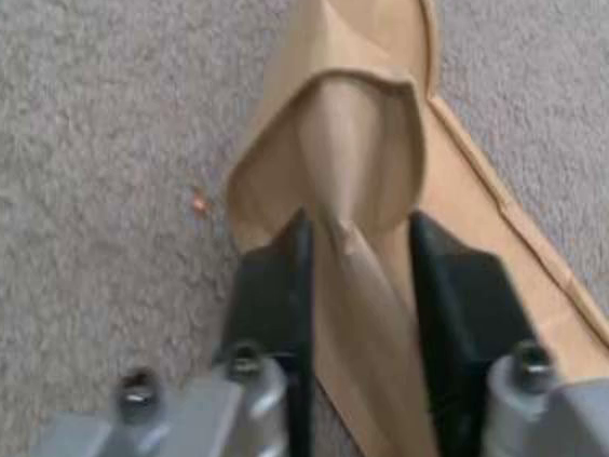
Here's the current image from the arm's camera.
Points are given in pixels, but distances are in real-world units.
Please give distance of the spot at pixel (332, 174) from the spot at pixel (355, 192). Tell me briefly.
Roughly 0.7 cm in a straight line.
The spot at pixel (392, 191): more than 5.6 cm from the lens or not? (Y/N)
Y
how far between the spot at pixel (362, 218) and the spot at pixel (392, 191)
Tell me briefly.
Somewhere around 1.0 cm.
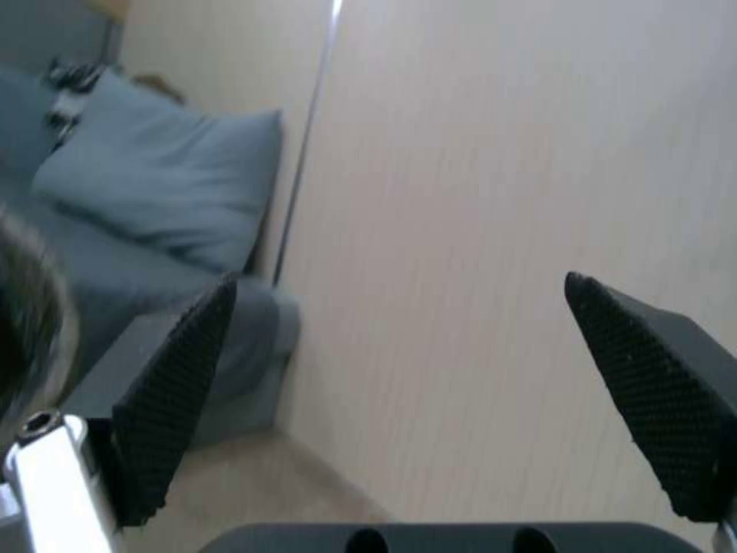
Please give distance of the spot at pixel (161, 266) from the spot at pixel (401, 68). Tell me briefly.
Roughly 65.3 cm in a straight line.
The spot at pixel (248, 344): more than 200 cm from the lens or not? (Y/N)
N
how far between the spot at pixel (652, 186) and the spot at pixel (24, 166)
Tell me briefly.
Somewhere around 189.5 cm.
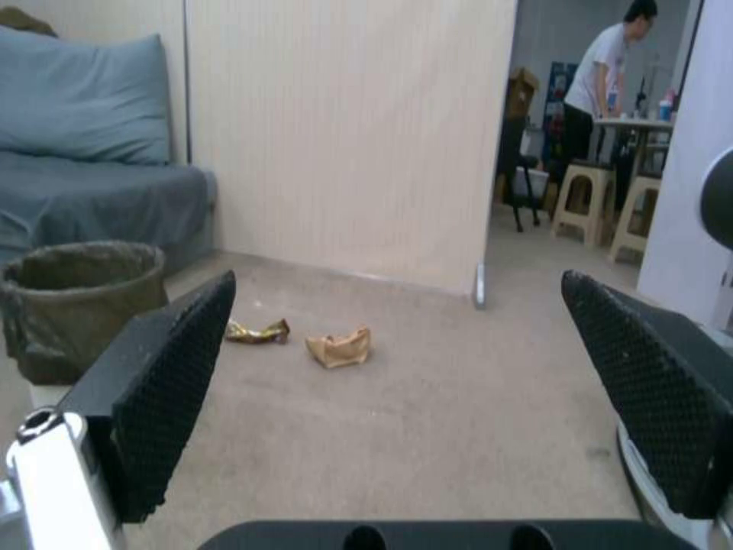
Please give distance of the spot at pixel (601, 403) from the spot at pixel (207, 147). Tell me briefly.
Roughly 164.7 cm in a straight line.
The spot at pixel (601, 403): more than 200 cm from the lens or not? (Y/N)
N
how far between the spot at pixel (241, 462) and the spot at pixel (382, 363)
Tell me briefly.
Somewhere around 46.6 cm.
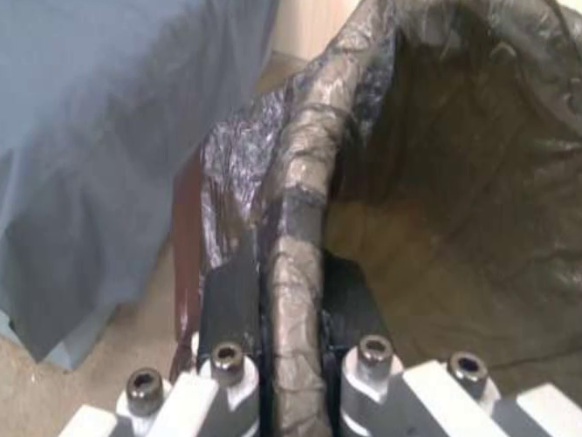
Please give distance of the spot at pixel (58, 374) from the spot at pixel (329, 114). Tell me briefly.
Roughly 54.7 cm in a straight line.
The spot at pixel (58, 374): more than 100 cm from the lens or not? (Y/N)
N
how far between the spot at pixel (570, 352) and the spot at pixel (475, 229)
Tell me briefly.
Somewhere around 5.8 cm.
